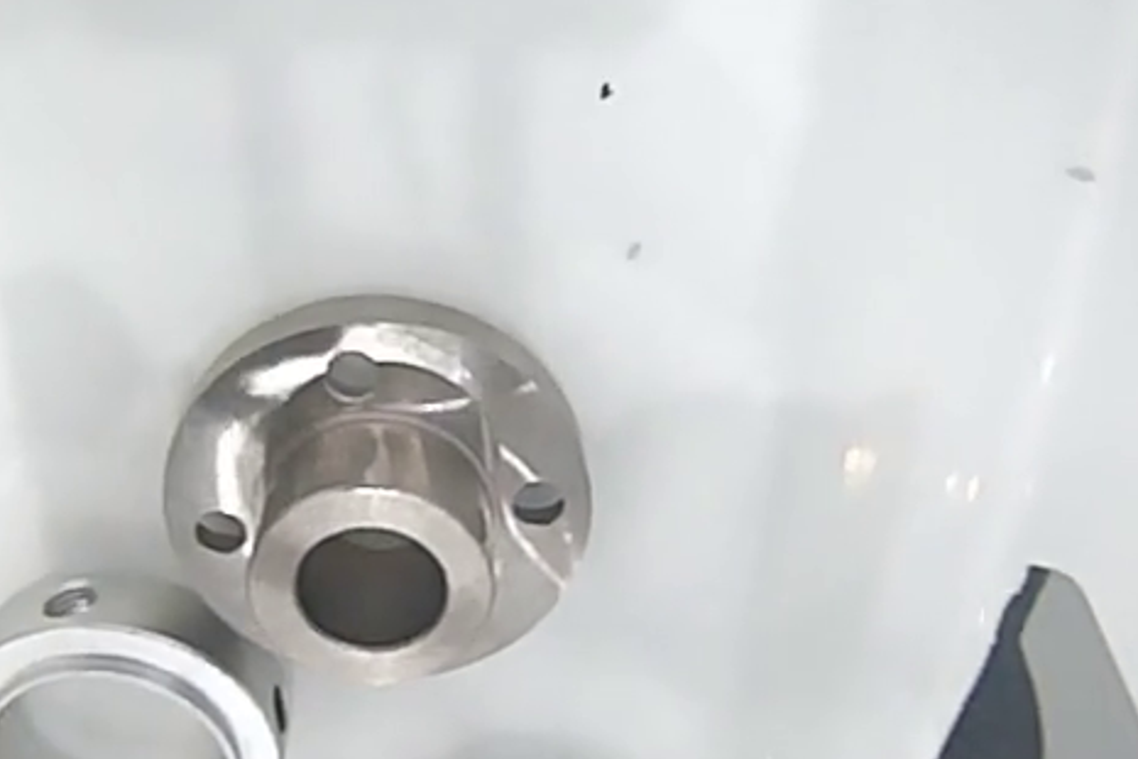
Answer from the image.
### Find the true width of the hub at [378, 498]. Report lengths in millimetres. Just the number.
55

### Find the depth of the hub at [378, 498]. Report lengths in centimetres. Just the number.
13.3

